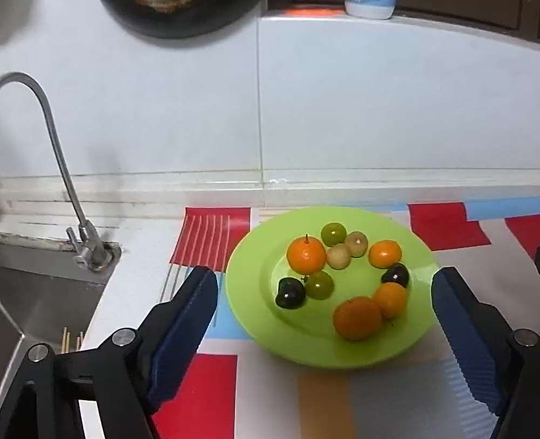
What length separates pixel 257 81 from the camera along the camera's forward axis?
1.146ft

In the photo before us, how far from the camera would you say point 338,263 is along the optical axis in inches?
13.45

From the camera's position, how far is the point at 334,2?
0.341m

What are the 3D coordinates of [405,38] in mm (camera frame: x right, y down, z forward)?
(145, -200, 304)

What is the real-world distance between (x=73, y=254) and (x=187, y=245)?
0.186 metres

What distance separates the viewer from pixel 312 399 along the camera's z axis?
0.793 feet

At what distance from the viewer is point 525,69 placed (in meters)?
0.301

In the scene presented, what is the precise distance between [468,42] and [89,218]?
1.862 feet

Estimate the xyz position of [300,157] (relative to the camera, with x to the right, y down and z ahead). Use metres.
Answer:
(0.038, -0.076, 0.405)

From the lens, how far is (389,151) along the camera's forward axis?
1.289 ft

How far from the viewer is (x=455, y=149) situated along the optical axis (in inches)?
15.08

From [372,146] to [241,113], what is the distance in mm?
166

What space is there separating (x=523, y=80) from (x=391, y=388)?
0.404m

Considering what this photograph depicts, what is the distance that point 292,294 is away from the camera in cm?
30.1

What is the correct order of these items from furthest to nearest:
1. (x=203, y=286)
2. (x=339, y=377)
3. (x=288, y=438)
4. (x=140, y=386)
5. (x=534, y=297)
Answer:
(x=534, y=297)
(x=339, y=377)
(x=288, y=438)
(x=203, y=286)
(x=140, y=386)

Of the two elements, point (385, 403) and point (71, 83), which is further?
point (71, 83)
